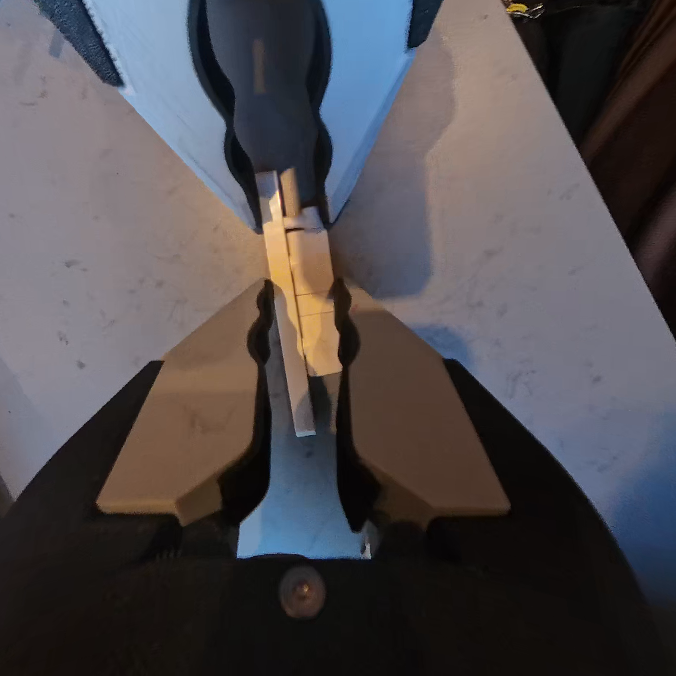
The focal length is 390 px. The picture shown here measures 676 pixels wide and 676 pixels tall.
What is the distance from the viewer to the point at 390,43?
0.289 ft

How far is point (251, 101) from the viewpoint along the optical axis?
0.470 ft

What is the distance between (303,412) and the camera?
0.154m

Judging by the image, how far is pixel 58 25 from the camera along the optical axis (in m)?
0.075

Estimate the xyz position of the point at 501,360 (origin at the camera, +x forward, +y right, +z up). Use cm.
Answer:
(16.0, 6.3, -0.8)

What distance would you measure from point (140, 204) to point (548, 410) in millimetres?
183

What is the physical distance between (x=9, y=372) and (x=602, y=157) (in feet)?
0.980

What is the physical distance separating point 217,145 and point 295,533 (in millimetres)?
153

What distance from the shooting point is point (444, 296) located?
0.156 metres

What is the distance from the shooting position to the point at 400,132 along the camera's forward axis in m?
0.146

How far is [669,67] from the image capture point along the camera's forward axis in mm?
176

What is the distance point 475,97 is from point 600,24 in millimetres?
118

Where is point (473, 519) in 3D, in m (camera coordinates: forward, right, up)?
(0.066, 0.021, -0.029)

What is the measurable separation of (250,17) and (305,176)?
6.2 cm

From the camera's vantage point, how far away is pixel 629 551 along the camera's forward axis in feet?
0.563

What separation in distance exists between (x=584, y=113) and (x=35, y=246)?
0.920 feet

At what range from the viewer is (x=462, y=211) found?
0.151 meters

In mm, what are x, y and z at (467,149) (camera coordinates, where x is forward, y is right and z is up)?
(147, 48, 71)
